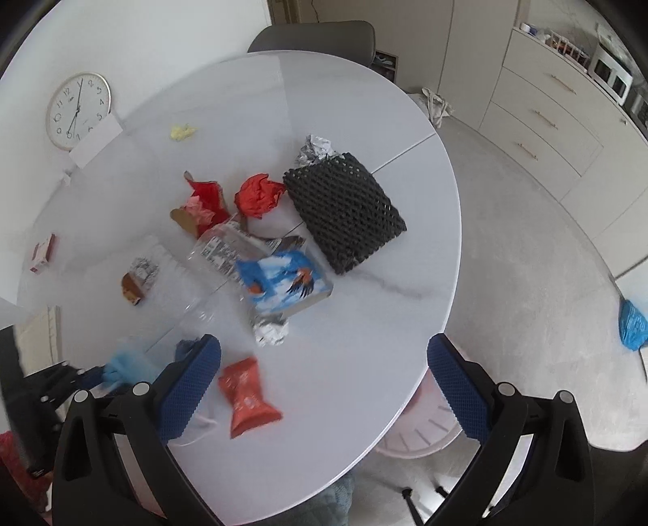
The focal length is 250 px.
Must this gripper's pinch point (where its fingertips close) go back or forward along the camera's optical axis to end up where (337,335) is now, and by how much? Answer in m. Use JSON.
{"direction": "forward", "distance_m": 0.111}

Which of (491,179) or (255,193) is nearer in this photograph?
(255,193)

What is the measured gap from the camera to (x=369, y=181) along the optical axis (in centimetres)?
27.4

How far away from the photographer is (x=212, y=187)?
276mm

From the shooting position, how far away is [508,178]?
1.224 m

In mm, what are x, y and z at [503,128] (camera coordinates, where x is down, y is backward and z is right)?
(-943, -1172, 1226)

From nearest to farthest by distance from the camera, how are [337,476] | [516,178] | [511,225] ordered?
[337,476], [511,225], [516,178]

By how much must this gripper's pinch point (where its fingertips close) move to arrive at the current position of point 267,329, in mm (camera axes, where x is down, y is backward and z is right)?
(21, -91, -52)

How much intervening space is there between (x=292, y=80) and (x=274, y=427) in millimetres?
640

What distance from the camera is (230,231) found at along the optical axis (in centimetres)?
24.3

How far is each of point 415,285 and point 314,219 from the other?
0.422ft

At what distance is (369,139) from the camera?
1.138 feet

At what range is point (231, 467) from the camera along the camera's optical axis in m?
0.188

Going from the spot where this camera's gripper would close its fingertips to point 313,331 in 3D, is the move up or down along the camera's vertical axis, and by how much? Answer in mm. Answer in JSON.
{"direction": "down", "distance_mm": 28}

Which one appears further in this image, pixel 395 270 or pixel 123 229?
pixel 123 229

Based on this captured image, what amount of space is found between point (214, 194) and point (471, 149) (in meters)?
1.707

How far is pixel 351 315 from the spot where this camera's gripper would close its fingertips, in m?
0.121

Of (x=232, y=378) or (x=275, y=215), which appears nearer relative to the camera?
(x=232, y=378)

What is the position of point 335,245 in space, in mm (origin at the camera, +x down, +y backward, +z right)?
(-21, -253, 12)

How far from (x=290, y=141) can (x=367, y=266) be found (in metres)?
0.240

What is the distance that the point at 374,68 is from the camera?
5.512 feet

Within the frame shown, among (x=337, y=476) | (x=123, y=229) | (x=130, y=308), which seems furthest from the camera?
(x=123, y=229)

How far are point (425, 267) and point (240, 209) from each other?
0.221m

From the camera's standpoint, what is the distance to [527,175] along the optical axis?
4.027ft

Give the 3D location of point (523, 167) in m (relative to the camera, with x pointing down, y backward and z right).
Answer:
(-0.703, -1.232, 1.413)

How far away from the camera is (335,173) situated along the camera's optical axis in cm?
28.0
